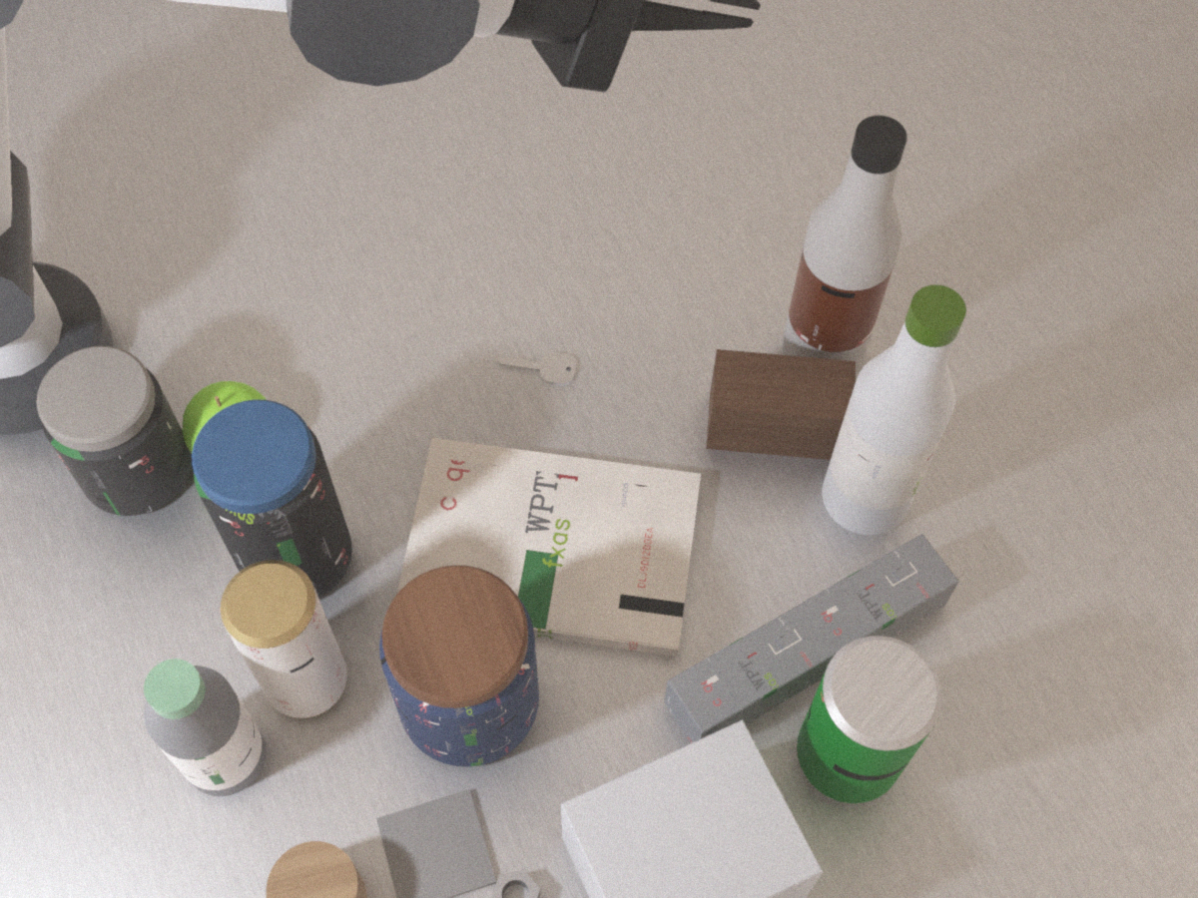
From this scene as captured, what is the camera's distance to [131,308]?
3.505 ft

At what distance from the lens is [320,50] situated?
75.5 centimetres

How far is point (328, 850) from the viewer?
0.846 m

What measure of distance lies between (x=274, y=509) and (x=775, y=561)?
0.336 meters

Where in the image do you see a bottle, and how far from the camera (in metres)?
(849, 251), 0.916 metres

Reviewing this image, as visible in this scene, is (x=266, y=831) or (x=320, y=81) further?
(x=320, y=81)

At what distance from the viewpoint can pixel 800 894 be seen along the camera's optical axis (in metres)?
0.842

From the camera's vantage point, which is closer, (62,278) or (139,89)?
(62,278)

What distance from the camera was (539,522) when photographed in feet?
3.205

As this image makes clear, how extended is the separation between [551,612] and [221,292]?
35.3cm

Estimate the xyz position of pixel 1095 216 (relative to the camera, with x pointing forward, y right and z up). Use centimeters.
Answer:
(111.7, 37.7, 17.7)

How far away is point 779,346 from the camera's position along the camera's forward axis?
1059 millimetres

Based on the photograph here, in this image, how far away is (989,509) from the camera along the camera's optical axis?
100.0cm

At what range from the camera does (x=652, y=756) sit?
36.10 inches

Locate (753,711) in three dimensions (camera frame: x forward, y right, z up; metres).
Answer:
(0.909, 0.095, -0.162)

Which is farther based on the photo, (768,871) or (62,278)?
(62,278)

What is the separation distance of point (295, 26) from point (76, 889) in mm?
518

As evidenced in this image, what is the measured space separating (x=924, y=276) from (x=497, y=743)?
1.561 ft

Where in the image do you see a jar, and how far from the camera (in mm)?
(114, 430), 902 mm
